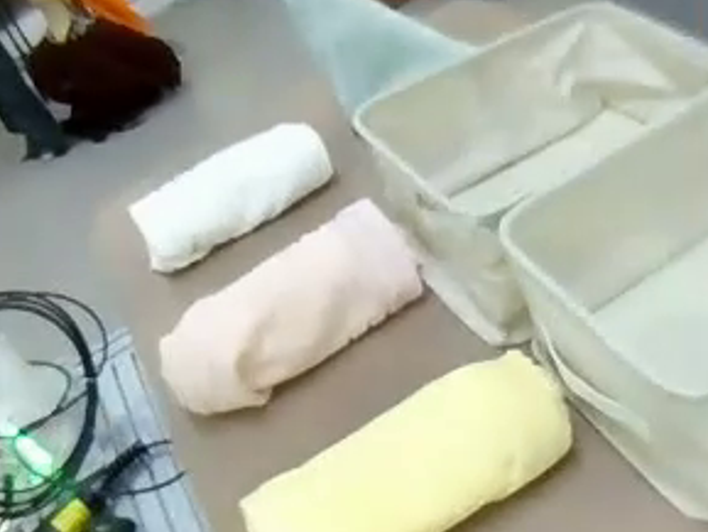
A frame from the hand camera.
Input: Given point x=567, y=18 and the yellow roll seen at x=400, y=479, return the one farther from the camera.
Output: Point x=567, y=18
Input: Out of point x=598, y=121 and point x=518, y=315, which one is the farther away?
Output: Point x=598, y=121
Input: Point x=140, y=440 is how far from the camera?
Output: 98.8 cm
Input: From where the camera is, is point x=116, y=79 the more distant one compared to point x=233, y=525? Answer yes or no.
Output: Yes
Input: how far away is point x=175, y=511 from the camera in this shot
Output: 89.6 cm
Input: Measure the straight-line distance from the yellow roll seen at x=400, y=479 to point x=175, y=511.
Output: 41.9 cm
